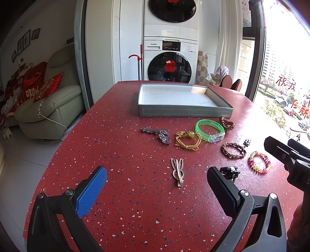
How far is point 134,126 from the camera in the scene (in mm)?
287

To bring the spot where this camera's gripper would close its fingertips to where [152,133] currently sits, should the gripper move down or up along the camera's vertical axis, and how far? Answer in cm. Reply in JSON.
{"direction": "up", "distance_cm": 3.2}

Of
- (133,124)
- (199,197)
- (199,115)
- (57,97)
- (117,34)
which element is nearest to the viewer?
(199,197)

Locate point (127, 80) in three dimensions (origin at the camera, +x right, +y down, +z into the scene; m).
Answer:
(-0.341, -0.618, 1.289)

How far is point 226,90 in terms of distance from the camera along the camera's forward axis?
23.25 inches

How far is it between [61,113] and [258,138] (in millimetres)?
1230

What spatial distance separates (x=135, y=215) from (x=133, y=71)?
4.541 ft

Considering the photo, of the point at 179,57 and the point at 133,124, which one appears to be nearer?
the point at 133,124

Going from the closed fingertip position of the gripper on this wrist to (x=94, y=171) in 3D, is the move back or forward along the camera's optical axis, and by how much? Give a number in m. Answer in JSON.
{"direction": "back", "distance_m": 0.038}

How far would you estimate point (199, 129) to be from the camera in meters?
0.26

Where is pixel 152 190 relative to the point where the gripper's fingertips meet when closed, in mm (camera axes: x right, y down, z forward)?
(-6, 51, 33)

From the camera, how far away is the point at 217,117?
13.11 inches

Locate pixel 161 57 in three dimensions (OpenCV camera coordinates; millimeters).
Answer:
(55, -813, 1118)

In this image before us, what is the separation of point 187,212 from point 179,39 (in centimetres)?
140.3

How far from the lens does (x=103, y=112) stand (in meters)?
0.35

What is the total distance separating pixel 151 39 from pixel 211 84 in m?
0.77

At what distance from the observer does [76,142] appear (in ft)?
0.78

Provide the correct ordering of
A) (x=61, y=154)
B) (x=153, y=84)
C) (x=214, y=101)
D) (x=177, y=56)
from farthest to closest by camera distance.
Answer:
(x=177, y=56)
(x=153, y=84)
(x=214, y=101)
(x=61, y=154)

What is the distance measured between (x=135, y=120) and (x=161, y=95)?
190mm

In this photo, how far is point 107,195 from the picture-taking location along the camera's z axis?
0.496 feet

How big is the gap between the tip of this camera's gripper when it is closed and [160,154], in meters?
0.09

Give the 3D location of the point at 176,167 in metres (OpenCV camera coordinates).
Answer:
(0.035, 0.059, 0.194)

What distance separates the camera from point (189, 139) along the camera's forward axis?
0.26 m

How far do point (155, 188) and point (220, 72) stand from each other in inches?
48.31

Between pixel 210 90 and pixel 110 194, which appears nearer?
pixel 110 194

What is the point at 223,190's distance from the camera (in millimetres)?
73

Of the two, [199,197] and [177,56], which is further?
[177,56]
